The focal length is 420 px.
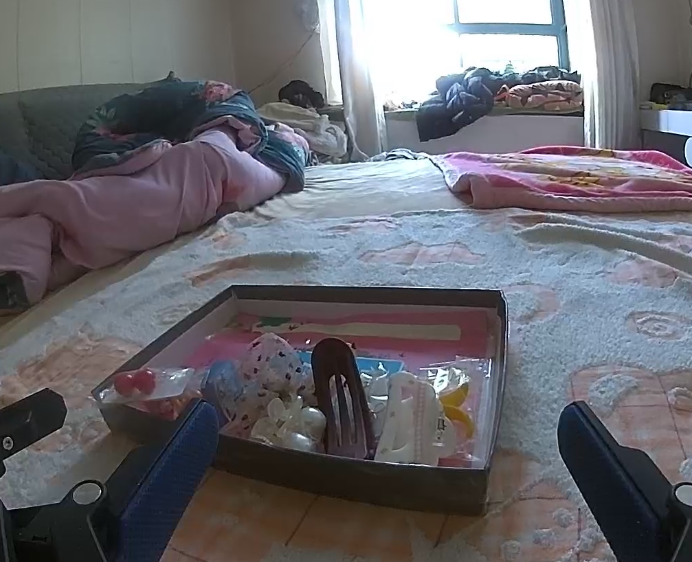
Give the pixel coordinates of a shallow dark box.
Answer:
(364, 486)

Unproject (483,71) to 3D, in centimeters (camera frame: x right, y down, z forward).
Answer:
(95.0, -150.8, 263.9)

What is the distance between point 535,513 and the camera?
0.185 metres

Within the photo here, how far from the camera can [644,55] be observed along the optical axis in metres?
2.046

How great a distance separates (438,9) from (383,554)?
3.612 metres

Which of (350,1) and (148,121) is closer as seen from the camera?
(148,121)

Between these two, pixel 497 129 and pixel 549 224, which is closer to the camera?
pixel 549 224

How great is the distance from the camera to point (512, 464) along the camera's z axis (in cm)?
22.4

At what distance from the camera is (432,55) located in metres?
2.948

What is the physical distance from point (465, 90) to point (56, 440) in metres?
2.920

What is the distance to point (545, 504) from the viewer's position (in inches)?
7.41

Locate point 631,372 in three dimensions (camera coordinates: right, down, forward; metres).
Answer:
(0.226, 0.073, 0.275)

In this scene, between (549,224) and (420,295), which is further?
(549,224)

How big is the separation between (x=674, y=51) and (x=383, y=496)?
10.950 ft

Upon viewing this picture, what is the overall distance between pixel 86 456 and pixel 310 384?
197 millimetres

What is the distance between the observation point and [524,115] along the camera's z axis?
8.266ft

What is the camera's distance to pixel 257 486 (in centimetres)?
23.9

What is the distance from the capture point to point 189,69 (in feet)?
7.739
